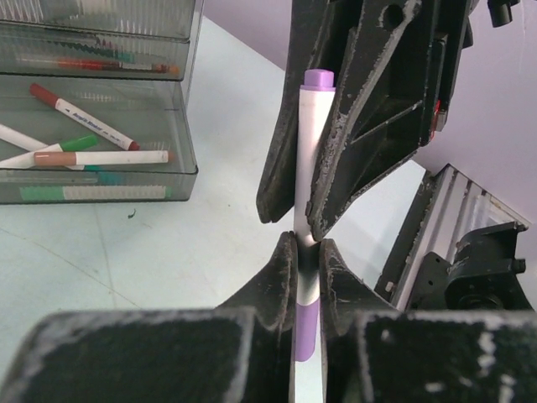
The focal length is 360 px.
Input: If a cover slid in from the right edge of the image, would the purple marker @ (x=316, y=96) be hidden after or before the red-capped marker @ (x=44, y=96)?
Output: before
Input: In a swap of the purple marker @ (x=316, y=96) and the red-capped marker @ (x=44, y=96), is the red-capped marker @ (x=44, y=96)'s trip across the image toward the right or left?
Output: right
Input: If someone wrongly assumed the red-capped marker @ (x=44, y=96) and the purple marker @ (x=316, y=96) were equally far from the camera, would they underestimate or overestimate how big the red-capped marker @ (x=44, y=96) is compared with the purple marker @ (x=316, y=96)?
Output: underestimate
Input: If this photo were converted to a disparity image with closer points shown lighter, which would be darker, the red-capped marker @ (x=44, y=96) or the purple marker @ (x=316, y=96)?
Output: the red-capped marker
